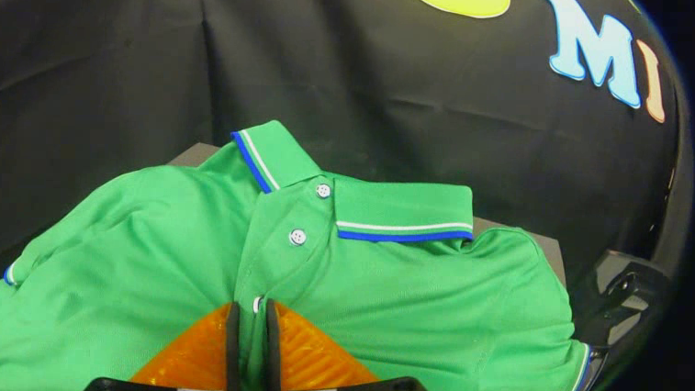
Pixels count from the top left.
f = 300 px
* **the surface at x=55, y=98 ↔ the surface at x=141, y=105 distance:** 20.0 centimeters.
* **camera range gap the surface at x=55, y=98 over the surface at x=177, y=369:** 24.7 centimeters.
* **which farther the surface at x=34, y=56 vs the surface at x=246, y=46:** The surface at x=246, y=46.
